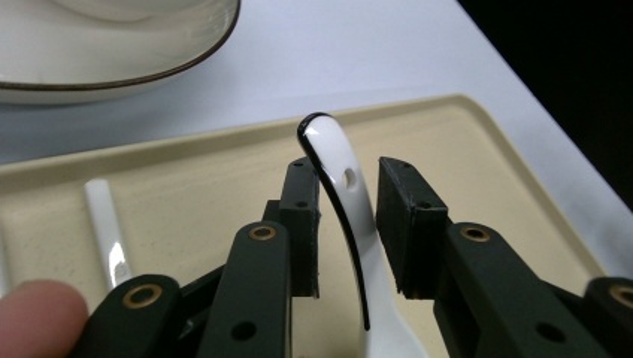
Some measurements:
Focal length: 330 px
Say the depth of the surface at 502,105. around 37.1 cm
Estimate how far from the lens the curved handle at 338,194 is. around 8.9 cm
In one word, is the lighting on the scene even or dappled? Even
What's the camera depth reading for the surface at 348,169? around 9.2 cm
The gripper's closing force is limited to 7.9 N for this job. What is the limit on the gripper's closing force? The closing force is limited to 7.9 N.
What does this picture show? A black gripper has its jaws around the handle of a white spoon with a black edge, over a beige tray on a white surface, with a brown-rimmed white dish nearby.
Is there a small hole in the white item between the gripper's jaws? Yes, there is.
